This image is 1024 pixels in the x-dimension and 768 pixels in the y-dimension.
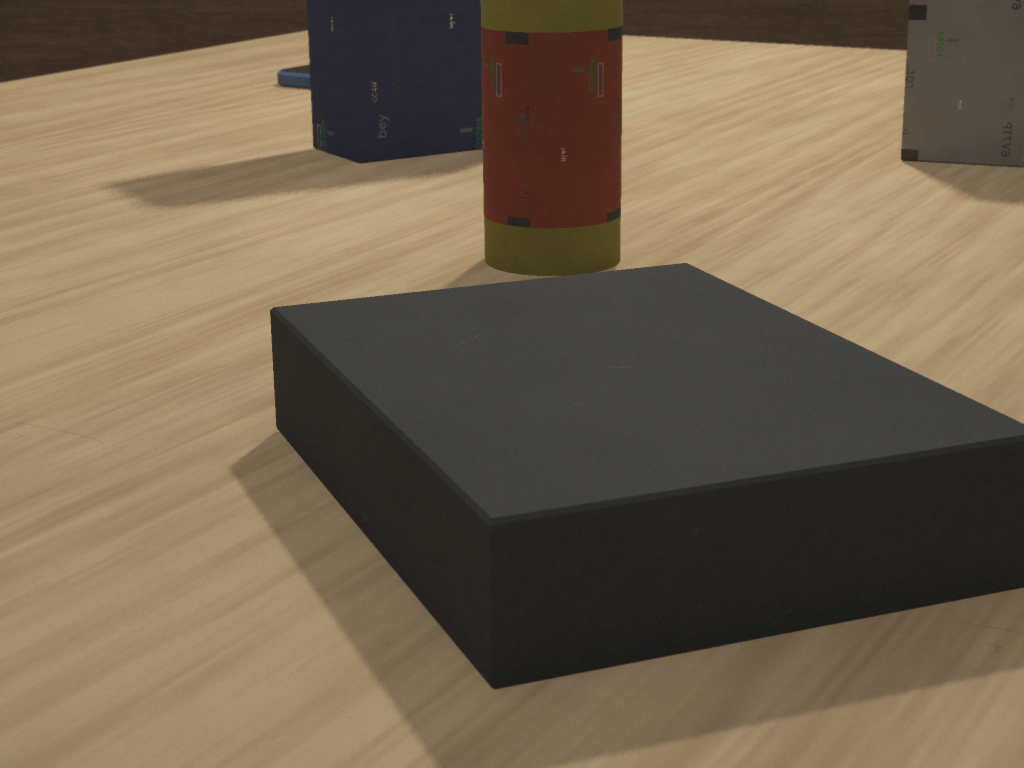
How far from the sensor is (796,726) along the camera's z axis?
0.271 meters

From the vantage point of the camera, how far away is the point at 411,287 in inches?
20.93

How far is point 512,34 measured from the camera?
1.720 feet

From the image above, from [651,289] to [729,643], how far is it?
0.422ft

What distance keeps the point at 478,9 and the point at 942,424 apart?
46.1 centimetres

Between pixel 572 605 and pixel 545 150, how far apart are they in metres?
0.269

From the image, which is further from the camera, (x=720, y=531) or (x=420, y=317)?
(x=420, y=317)

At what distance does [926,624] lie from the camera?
0.305m

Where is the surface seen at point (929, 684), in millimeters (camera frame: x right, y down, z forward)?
(67, 48, 284)

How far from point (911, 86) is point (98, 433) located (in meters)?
0.417

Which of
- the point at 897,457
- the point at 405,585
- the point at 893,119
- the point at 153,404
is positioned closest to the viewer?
the point at 897,457

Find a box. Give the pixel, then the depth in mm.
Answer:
[641, 465], 297 mm

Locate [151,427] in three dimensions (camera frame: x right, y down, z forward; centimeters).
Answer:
(-8.4, 1.0, 41.0)

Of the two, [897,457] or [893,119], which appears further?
[893,119]

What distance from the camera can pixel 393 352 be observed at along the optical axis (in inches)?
14.25

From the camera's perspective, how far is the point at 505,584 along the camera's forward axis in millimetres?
278

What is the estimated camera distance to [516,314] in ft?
1.276

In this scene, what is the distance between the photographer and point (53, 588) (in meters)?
0.324
